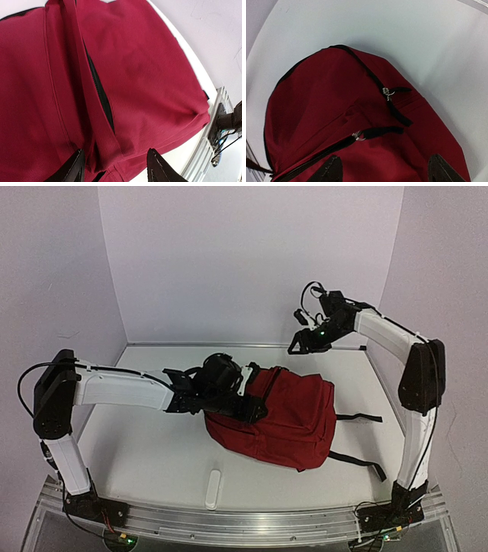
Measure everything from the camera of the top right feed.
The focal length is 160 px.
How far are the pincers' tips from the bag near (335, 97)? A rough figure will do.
Measured from the fingertips, the bag near (335, 97) is 0.14 metres away.
